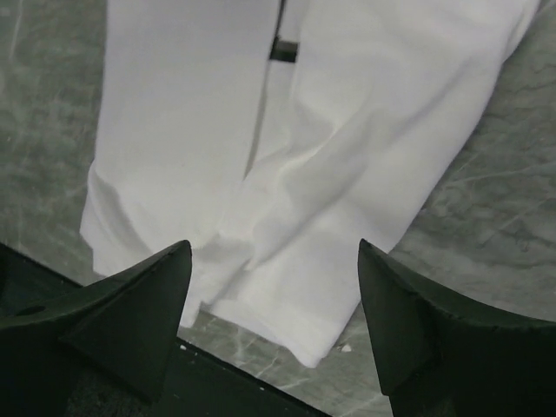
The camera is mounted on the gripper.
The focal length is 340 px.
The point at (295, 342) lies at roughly 26.1 cm from the camera.
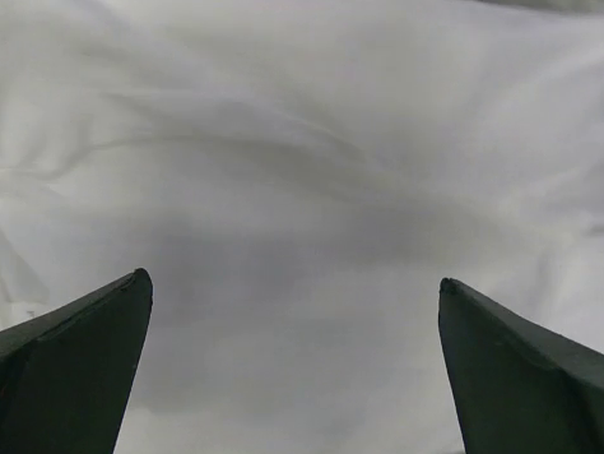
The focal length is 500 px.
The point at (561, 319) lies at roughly 26.9 cm from the camera.
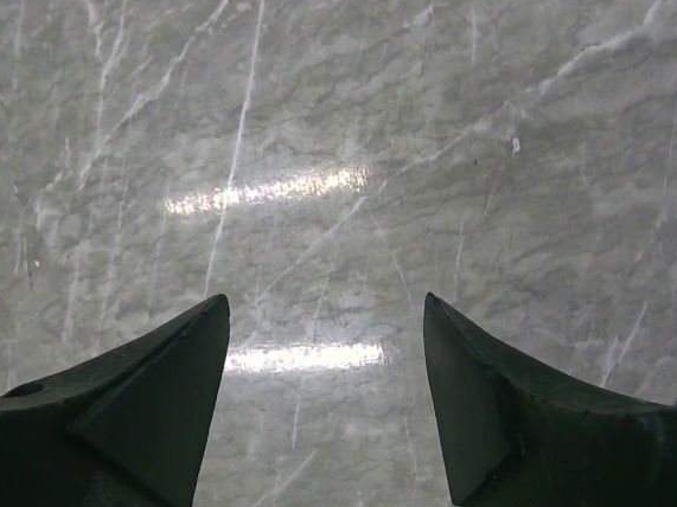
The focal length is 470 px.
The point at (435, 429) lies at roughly 26.1 cm from the camera.
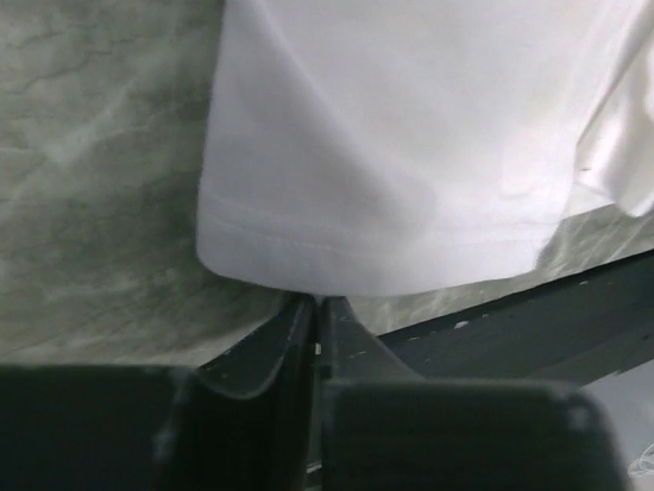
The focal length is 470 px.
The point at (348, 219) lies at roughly 13.2 cm from the camera.
